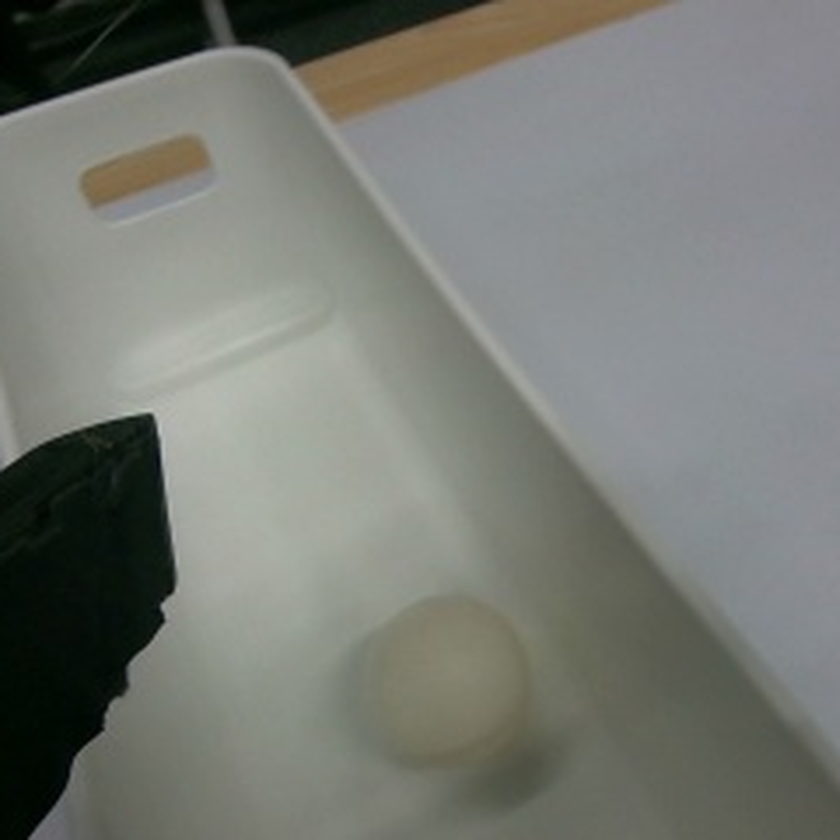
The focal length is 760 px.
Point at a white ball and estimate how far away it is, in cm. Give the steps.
Location: (449, 659)
Edges: (449, 596), (449, 761)
Apparent span = 761 - 596 = 165 px
Physical span ≈ 4.3 cm
Depth = focal length × physical span / apparent span = 760 × 4.3 / 165 = 19.8 cm
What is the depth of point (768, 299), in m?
0.282
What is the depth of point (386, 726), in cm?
20.3
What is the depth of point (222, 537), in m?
0.239
